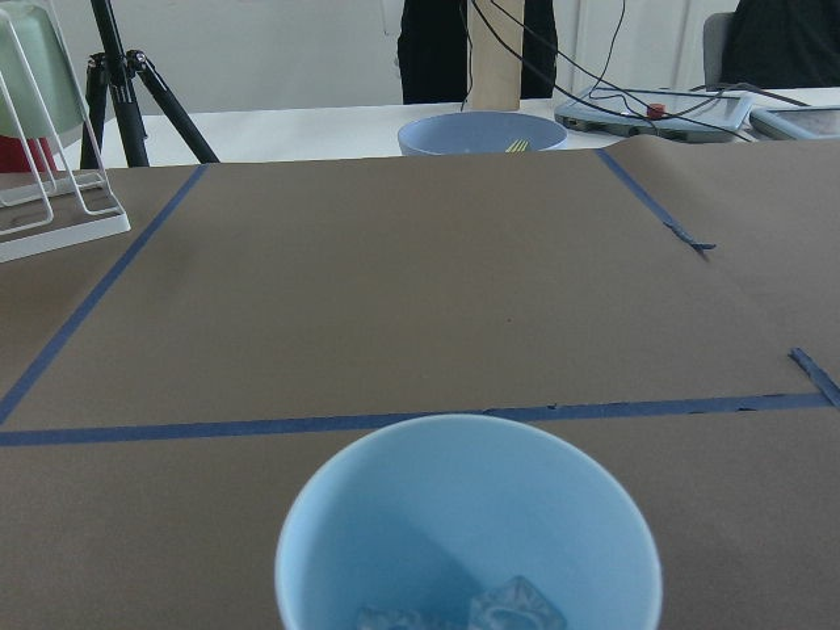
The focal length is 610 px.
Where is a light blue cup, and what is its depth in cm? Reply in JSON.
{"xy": [436, 508], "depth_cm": 16.6}
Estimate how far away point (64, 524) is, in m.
0.240
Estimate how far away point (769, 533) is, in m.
0.226
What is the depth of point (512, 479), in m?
0.160
